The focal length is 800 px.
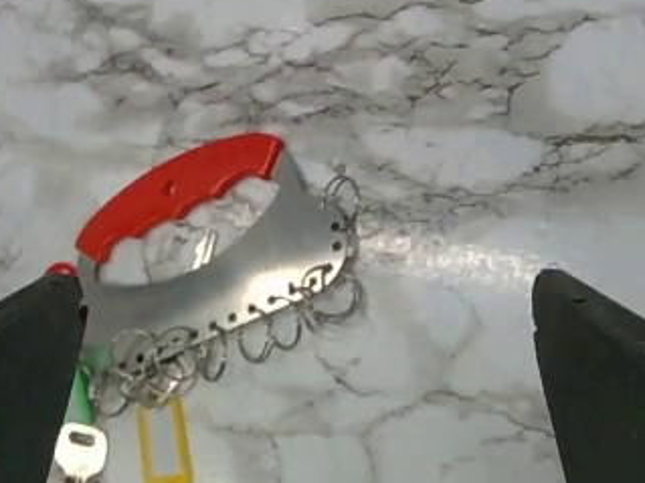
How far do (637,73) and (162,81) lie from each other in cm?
22.1

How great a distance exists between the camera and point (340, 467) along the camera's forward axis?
31.8cm

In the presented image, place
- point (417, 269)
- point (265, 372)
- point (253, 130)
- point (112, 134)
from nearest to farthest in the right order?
point (417, 269) < point (265, 372) < point (253, 130) < point (112, 134)

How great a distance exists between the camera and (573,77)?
0.30 meters

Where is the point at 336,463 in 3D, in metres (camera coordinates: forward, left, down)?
(0.319, -0.006, 0.087)

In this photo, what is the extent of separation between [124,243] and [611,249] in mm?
222

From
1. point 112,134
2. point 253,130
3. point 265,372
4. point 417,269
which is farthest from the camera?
point 112,134

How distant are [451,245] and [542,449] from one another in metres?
0.08

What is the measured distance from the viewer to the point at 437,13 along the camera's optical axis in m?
0.33

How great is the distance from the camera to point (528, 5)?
0.32 metres

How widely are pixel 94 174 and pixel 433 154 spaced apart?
0.582 feet

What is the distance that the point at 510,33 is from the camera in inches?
12.50

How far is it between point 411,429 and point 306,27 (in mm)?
183

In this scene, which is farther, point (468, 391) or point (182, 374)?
point (182, 374)

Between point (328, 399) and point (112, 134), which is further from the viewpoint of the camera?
point (112, 134)

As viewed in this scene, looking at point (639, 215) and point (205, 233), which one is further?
point (205, 233)

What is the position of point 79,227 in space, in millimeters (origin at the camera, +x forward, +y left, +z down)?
(397, 121, -7)

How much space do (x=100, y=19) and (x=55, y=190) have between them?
95 mm

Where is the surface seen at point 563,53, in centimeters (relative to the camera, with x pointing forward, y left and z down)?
(30.7, -9.5, -7.4)

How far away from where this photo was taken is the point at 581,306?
4.79 inches

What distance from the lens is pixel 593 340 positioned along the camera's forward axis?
0.12 meters

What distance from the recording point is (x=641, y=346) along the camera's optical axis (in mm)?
102

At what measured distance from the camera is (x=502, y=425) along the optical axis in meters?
0.29
